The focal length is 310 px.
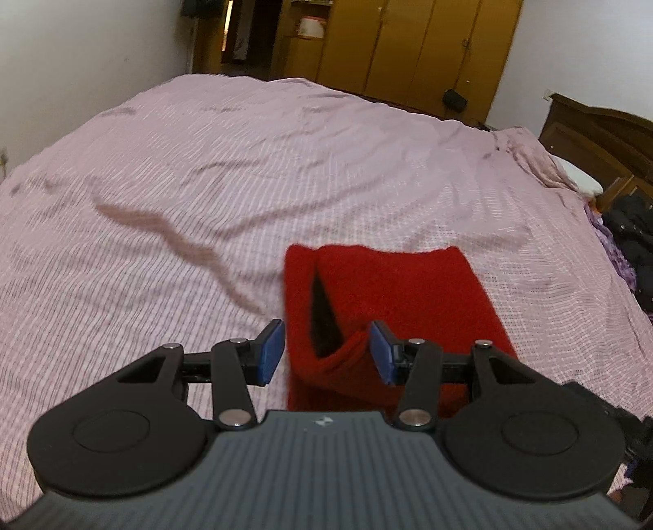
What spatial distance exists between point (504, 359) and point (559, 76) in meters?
2.440

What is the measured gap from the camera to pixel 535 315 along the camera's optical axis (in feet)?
1.289

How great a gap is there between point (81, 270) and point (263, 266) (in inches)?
9.04

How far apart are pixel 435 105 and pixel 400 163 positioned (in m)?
2.206

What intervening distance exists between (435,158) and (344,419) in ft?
2.756

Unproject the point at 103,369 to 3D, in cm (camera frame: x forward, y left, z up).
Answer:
(21.1, 20.7, -10.5)

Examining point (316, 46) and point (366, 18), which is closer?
point (366, 18)

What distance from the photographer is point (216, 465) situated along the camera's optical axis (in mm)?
44

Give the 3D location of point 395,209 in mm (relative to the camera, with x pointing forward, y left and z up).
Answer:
(523, -120, 83)

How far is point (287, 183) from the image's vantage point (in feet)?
1.663

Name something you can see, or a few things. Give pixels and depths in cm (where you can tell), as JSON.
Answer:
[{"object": "pink bedspread", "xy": [203, 171], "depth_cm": 47.6}, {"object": "small red knit garment", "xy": [400, 294]}, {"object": "wooden wardrobe", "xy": [408, 44], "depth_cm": 206.4}, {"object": "dark wooden headboard", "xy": [592, 138]}]

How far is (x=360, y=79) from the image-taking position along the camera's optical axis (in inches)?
90.52

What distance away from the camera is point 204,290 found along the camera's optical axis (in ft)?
1.022

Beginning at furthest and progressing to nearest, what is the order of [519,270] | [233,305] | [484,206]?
1. [484,206]
2. [519,270]
3. [233,305]

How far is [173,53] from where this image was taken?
218.6 centimetres

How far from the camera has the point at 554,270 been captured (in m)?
0.499

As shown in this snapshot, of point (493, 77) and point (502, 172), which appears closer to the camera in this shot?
point (502, 172)

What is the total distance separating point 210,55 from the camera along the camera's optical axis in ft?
7.799
